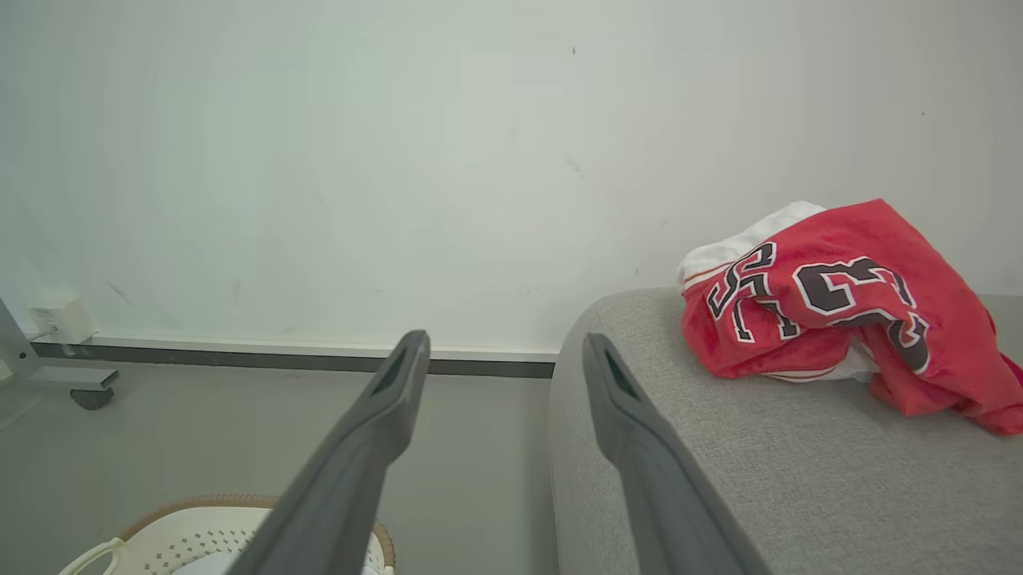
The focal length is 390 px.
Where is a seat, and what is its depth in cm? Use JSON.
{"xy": [760, 464], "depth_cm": 24.3}
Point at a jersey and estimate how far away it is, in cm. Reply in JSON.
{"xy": [847, 311], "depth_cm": 24.3}
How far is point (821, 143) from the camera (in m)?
0.599
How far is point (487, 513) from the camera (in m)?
0.543
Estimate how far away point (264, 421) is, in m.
0.678
